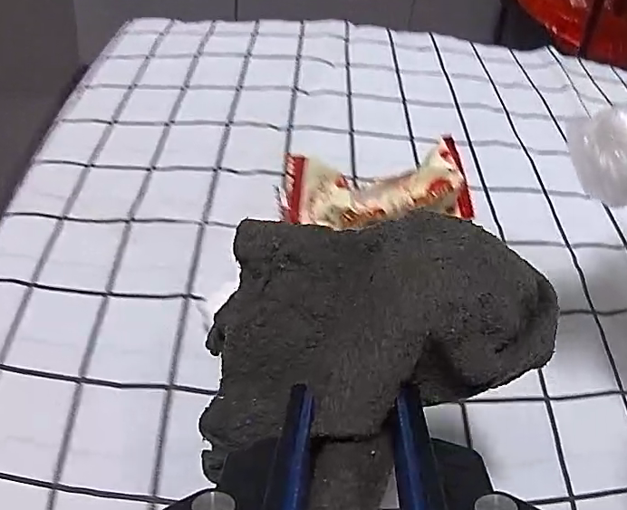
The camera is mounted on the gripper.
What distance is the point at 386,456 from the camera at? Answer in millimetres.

The camera is 114 millimetres from the point at 386,456.

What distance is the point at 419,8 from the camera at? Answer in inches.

41.1 inches, roughly.

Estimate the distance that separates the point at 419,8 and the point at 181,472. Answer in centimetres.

They're about 107.1 centimetres apart.

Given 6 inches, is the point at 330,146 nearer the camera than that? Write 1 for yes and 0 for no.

0

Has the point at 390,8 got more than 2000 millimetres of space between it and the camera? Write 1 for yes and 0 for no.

0

